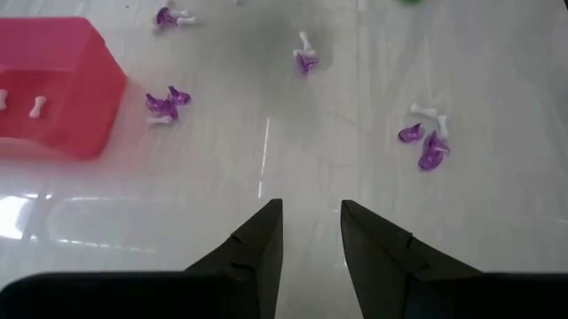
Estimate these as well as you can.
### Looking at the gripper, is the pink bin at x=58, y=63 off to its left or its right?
The lateral correction needed for the pink bin is to the left.

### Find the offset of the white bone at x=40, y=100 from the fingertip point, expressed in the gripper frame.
To bring the fingertips to the white bone at x=40, y=100, the gripper must move 27.7 centimeters to the left, 1.3 centimeters up and 21.4 centimeters forward.

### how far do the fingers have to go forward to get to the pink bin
Moving straight along its axis, the tool tip reaches the level of the pink bin after 23.7 centimeters.

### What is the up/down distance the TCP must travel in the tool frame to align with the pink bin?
Measured in the wrist cam image, the pink bin's vertical distance from the end effector's aim line is 5.1 centimeters up.

